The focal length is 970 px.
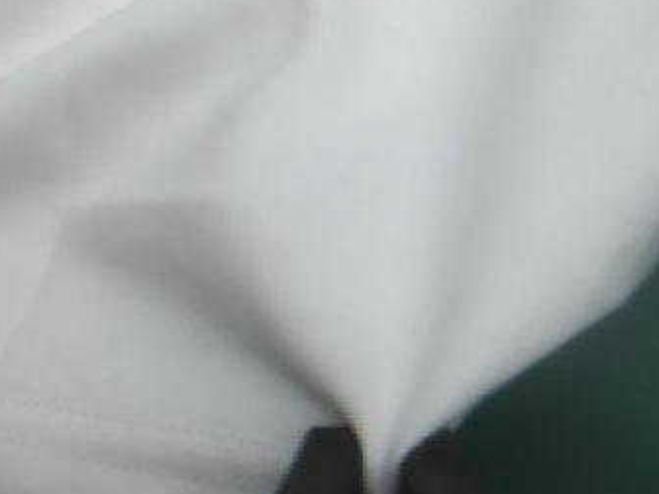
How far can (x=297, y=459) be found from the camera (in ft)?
0.347

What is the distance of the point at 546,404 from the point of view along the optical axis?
196 millimetres

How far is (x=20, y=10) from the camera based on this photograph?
0.613 ft

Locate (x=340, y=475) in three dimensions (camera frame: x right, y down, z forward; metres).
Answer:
(0.001, 0.024, 0.101)

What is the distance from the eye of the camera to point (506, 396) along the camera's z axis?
0.197 meters

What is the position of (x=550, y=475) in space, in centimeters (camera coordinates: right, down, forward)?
(4.5, 4.6, 19.6)

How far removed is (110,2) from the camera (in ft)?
0.608

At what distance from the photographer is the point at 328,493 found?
0.097m

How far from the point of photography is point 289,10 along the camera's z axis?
17.8cm

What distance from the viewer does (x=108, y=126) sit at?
0.183 meters

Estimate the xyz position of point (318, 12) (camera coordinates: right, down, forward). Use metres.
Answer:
(-0.002, -0.042, 0.175)

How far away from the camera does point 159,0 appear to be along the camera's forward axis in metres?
0.181
